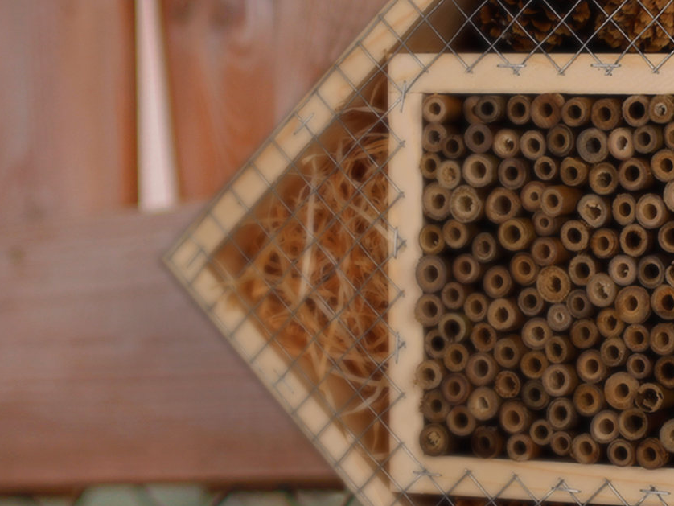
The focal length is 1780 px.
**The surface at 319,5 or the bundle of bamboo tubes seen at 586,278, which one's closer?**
That would be the bundle of bamboo tubes seen at 586,278.

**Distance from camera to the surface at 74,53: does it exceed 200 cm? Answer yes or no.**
No.

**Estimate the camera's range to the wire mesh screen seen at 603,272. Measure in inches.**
That's 29.3 in.

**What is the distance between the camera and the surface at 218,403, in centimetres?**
97.6 cm or so.

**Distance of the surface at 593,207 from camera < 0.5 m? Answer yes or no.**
No.

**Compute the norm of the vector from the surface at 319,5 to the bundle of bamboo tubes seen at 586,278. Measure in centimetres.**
About 28.5 cm apart.

